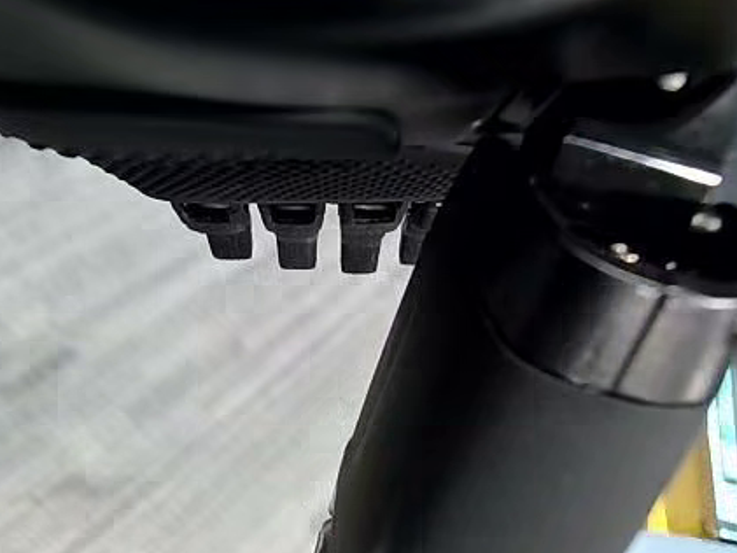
nearer the camera, the point at (709,7) or the point at (382,177) - the point at (709,7)
more remote of the point at (112,461) and the point at (716,308) - the point at (112,461)
sensor-to-point at (163,301) distance - 26.6in
depth at the point at (568,147) - 2.6in
real distance the point at (163,301) to the point at (568,147) - 26.6in
the point at (382,177) ↔ the point at (456,139) distance - 1.0in
the point at (456,139) depth - 2.8in
